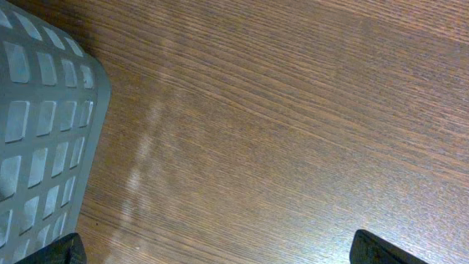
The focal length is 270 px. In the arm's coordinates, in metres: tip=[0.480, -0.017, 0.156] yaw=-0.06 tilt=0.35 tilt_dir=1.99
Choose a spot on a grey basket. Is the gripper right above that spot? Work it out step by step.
Grey basket: at (30, 83)
Where the gripper would land: (247, 162)
Gap right in the picture ≈ -0.117 m
Gap up in the picture ≈ 0.062 m
Picture right, in the arm's axes = (cos(yaw), sin(yaw)) = (cos(-0.06), sin(-0.06)) = (0.998, -0.060)
Picture up, in the arm's axes = (-sin(yaw), cos(yaw)) = (0.060, 0.998)
Move = gap right × picture right + gap up × picture up = -0.117 × (0.998, -0.060) + 0.062 × (0.060, 0.998) = (-0.113, 0.069) m
Goal = tip + move = (0.480, -0.017) + (-0.113, 0.069) = (0.367, 0.052) m
Distance to move = √((-0.113)² + 0.069²) = 0.132 m
Lined up (within 0.02 m)? 0.132 ≥ 0.02, so no
